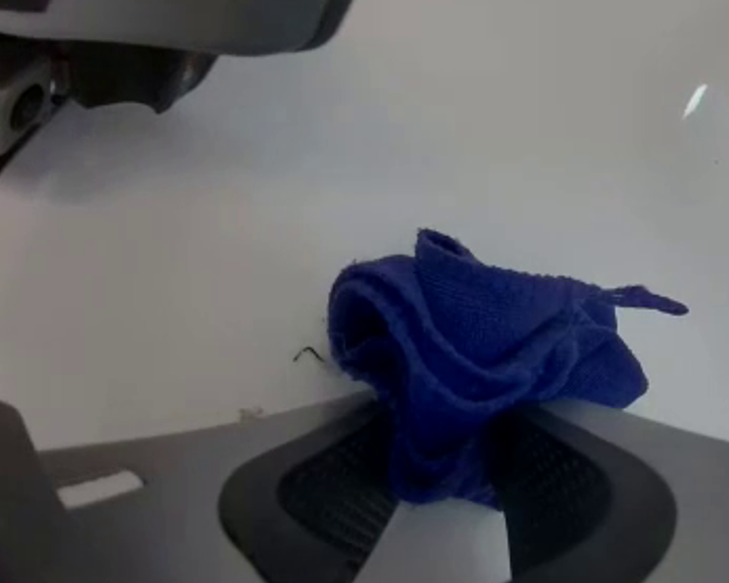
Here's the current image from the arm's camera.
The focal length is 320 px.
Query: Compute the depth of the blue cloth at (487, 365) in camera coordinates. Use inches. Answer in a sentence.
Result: The depth of the blue cloth at (487, 365) is 3.2 inches.
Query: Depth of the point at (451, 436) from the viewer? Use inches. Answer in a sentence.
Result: In camera coordinates, the point at (451, 436) has a depth of 3.4 inches.
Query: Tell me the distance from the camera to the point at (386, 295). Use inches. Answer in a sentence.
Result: The depth of the point at (386, 295) is 3.5 inches.
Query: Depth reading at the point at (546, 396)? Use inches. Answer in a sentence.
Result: From the viewpoint of this photo, the point at (546, 396) is 3.2 inches away.
